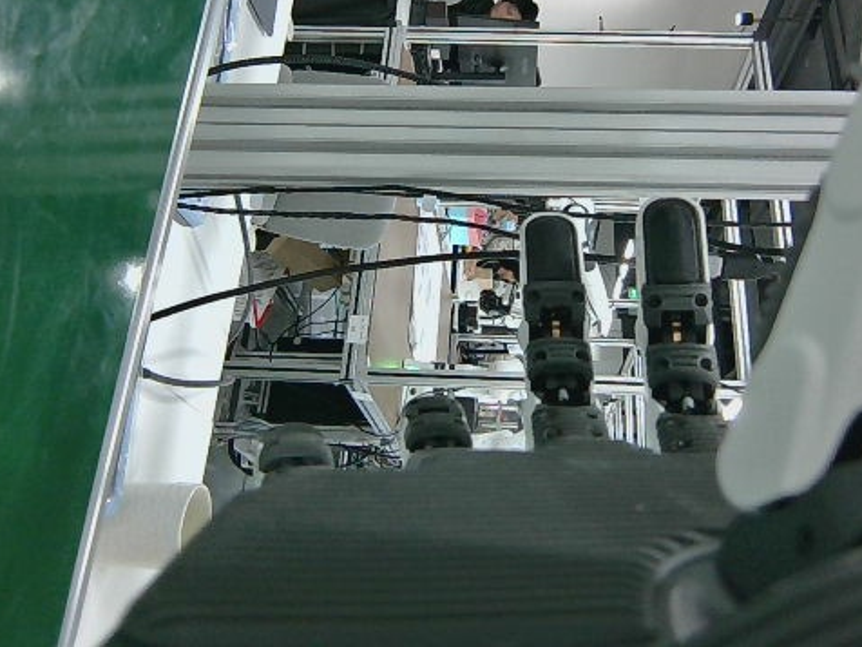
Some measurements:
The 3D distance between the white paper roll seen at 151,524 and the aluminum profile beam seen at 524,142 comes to 23.3 inches.
